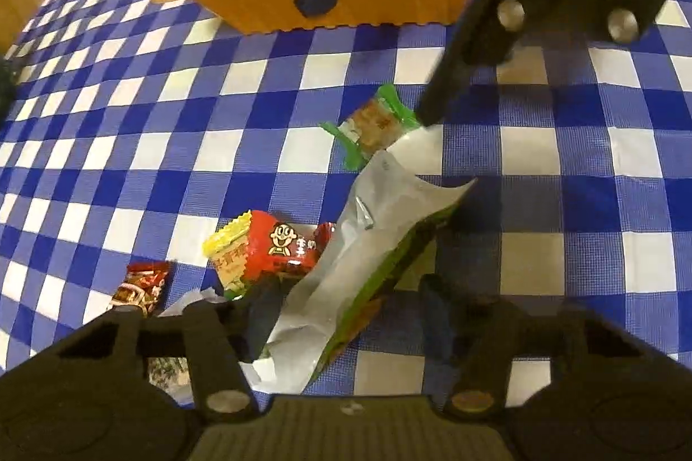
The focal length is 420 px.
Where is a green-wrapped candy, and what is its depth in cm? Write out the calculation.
Location: (371, 123)
Edge pixels: (342, 147), (405, 105)
Span in pixels = √((405 − 342)² + (147 − 105)²) = 76 px
Physical span ≈ 3.7 cm
Depth = focal length × physical span / span in pixels = 420 × 3.7 / 76 = 20.4 cm
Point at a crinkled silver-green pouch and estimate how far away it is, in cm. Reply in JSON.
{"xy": [362, 257], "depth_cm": 16.8}
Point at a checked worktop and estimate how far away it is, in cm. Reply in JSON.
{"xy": [642, 173], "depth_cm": 16.3}
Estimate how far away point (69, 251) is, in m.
0.231
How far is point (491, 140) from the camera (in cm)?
19.2
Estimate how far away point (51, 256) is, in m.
0.233
